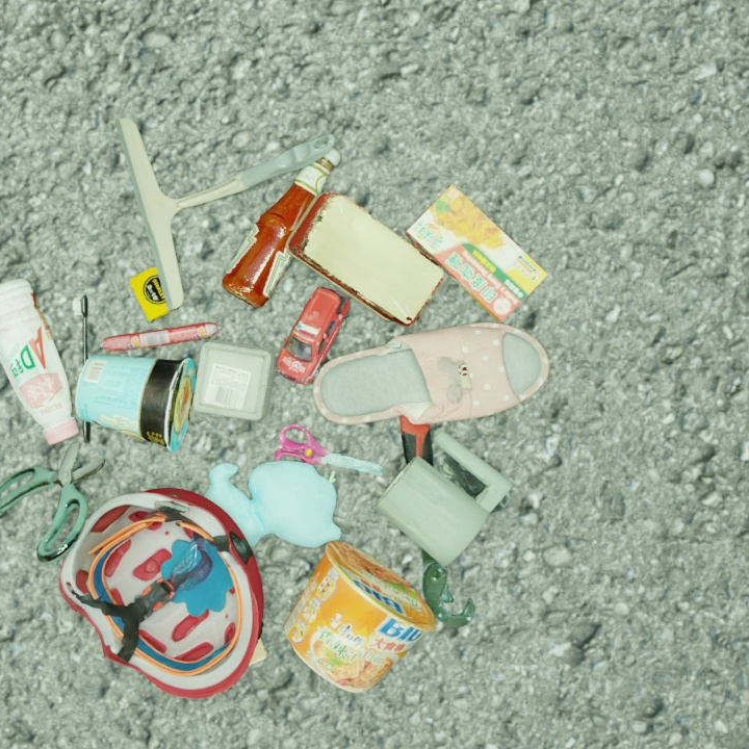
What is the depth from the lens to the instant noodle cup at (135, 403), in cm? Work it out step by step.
Edge pixels: (74, 403), (192, 403)
Actual size across the line of sight ≈ 13.8 cm
Size in pixels = 192 - 74 = 118 px
Focal length ≈ 950 px
Distance from the camera = focal length · actual size / size in pixels = 950 · 13.8 / 118 = 111.1 cm
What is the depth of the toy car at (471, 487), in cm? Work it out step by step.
Edge pixels: (442, 466), (507, 507)
Actual size across the line of sight ≈ 9.1 cm
Size in pixels = √((507 - 442)² + (507 - 466)²) = 77 px
Distance from the camera = focal length · actual size / size in pixels = 950 · 9.1 / 77 = 112.3 cm
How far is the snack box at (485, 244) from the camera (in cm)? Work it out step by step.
Edge pixels: (428, 208), (524, 300)
Actual size across the line of sight ≈ 15.7 cm
Size in pixels = √((524 - 428)² + (300 - 208)²) = 133 px
Distance from the camera = focal length · actual size / size in pixels = 950 · 15.7 / 133 = 112.1 cm
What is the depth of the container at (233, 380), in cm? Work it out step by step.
Edge pixels: (196, 374), (269, 386)
Actual size across the line of sight ≈ 8.6 cm
Size in pixels = √((269 - 196)² + (386 - 374)²) = 74 px
Distance from the camera = focal length · actual size / size in pixels = 950 · 8.6 / 74 = 110.4 cm
